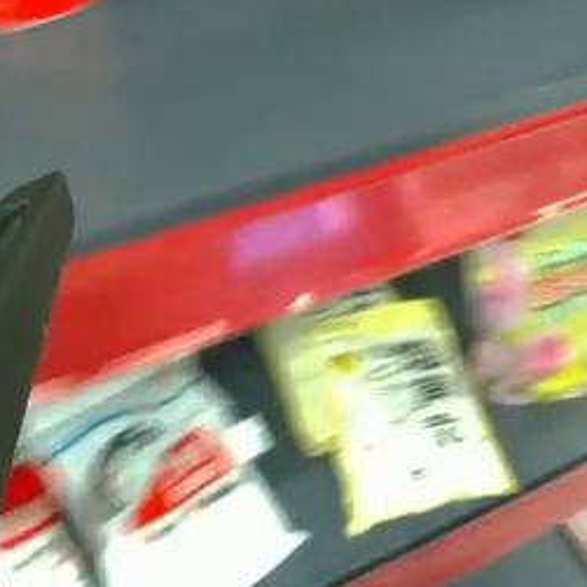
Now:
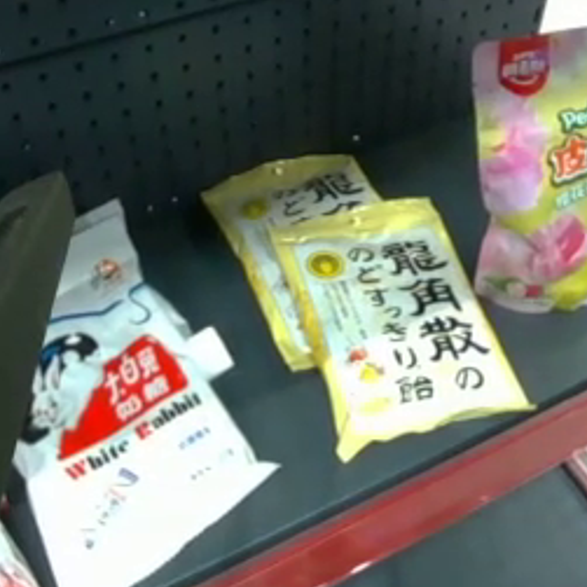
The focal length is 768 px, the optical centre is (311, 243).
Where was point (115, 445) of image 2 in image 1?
[173, 521]
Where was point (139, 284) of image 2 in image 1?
[190, 382]
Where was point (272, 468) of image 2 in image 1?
[304, 537]
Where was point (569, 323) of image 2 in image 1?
[547, 415]
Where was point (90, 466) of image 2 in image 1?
[153, 537]
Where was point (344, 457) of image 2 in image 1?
[354, 534]
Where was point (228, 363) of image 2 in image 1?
[267, 445]
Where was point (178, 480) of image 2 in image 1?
[225, 548]
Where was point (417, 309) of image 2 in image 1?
[419, 404]
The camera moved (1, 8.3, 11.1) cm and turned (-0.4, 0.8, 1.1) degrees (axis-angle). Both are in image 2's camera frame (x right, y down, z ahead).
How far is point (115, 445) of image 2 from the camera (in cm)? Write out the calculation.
Same point in image 1: (173, 521)
Lens distortion: small
Corrected for the turn = (173, 521) rotated by (0.4, -0.8, -1.1) degrees = (168, 518)
Shift in y = 518 − 445 = 73 px
Pixels from centre = 518 − 243 = 275 px
Depth = (focal length × move down − pixels from centre × move ahead) ÷ shift = (768 × 8.3 − 275 × 11.1) ÷ 73 = (6374.4 − 3052.5) ÷ 73 = 3321.9 ÷ 73 = 45.5 cm
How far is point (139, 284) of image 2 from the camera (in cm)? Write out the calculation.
Same point in image 1: (190, 382)
Lens distortion: small
Corrected for the turn = (190, 382) rotated by (0.4, -0.8, -1.1) degrees = (182, 379)
Shift in y = 379 − 284 = 95 px
Pixels from centre = 379 − 243 = 136 px
Depth = (focal length × move down − pixels from centre × move ahead) ÷ shift = (768 × 8.3 − 136 × 11.1) ÷ 95 = (6374.4 − 1509.6) ÷ 95 = 4864.8 ÷ 95 = 51.2 cm
